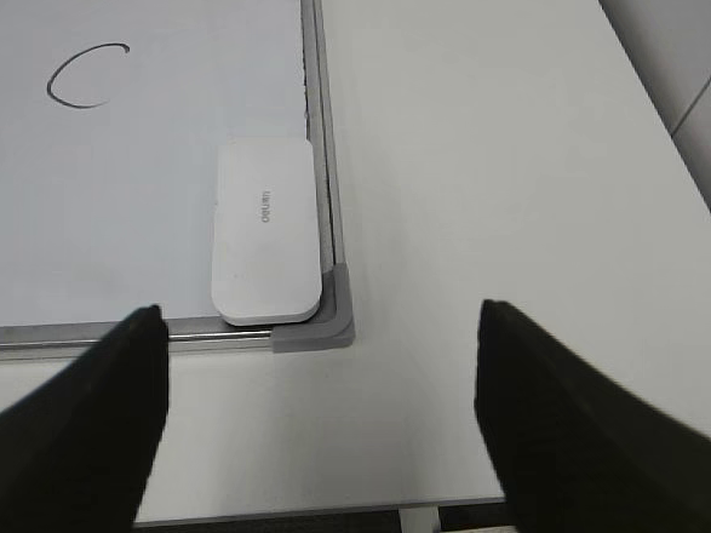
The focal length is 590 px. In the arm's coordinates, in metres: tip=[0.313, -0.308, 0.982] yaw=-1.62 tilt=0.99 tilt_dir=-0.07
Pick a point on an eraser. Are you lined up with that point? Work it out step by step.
Eraser: at (264, 230)
Spot straight below the gripper: (303, 495)
Gap right in the picture: about -0.025 m
Gap up in the picture: about 0.153 m
Picture right, in the arm's axes = (cos(yaw), sin(yaw)) = (cos(-1.62), sin(-1.62)) = (-0.049, -0.999)
Picture up, in the arm's axes = (-sin(yaw), cos(yaw)) = (0.999, -0.049)
Move = gap right * picture right + gap up * picture up = -0.025 * (-0.049, -0.999) + 0.153 * (0.999, -0.049) = (0.154, 0.017) m
Goal = tip + move = (0.313, -0.308) + (0.154, 0.017) = (0.467, -0.291) m
Length of the move = sqrt(0.154^2 + 0.017^2) = 0.155 m
Lined up (within 0.02 m)? 0.155 >= 0.02, so no
